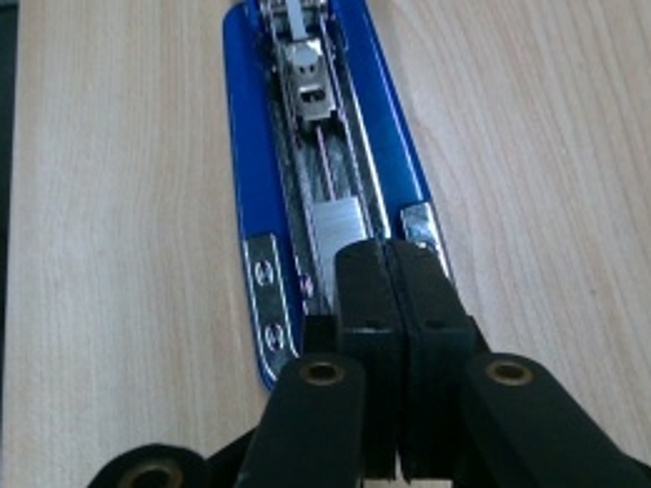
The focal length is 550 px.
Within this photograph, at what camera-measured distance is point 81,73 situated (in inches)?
7.50

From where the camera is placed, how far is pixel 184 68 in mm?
188

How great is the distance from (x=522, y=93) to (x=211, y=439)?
0.142 m

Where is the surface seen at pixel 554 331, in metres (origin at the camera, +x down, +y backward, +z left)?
(0.025, -0.152, -0.065)

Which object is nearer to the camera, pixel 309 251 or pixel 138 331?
pixel 309 251

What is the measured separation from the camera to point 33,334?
163 mm

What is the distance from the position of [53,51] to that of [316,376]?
17.7cm

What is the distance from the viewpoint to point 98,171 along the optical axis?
0.178m

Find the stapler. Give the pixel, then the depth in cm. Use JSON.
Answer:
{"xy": [316, 138], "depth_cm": 14.4}

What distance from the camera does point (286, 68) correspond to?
0.486ft

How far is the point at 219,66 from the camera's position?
0.614 ft

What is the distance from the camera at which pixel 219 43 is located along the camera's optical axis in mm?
190

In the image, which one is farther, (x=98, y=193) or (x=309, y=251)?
(x=98, y=193)

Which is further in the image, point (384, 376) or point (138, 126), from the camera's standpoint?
point (138, 126)

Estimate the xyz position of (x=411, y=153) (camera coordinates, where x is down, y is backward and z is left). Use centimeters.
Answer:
(-2.6, -15.9, -2.5)

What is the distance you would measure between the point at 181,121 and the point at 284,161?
0.174 feet

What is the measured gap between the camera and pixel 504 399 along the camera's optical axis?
64 millimetres

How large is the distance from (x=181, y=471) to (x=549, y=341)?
12.3 centimetres
